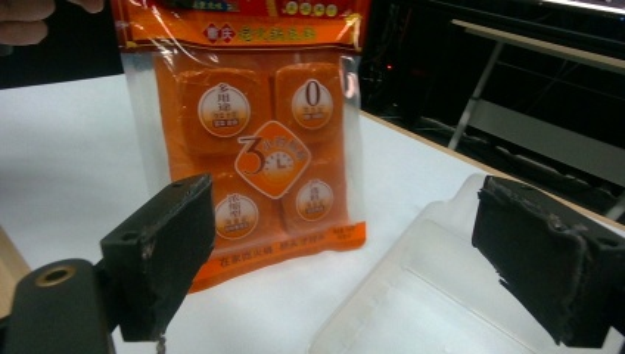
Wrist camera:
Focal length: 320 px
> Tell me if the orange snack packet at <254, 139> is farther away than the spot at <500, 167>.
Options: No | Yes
No
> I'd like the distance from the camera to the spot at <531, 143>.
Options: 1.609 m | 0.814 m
1.609 m
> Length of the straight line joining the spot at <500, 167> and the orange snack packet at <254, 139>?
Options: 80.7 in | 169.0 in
80.7 in
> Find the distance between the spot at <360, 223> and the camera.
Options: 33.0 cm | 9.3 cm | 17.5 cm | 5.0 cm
33.0 cm
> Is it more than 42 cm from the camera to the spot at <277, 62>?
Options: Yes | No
No
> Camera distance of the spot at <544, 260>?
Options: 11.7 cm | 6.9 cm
6.9 cm
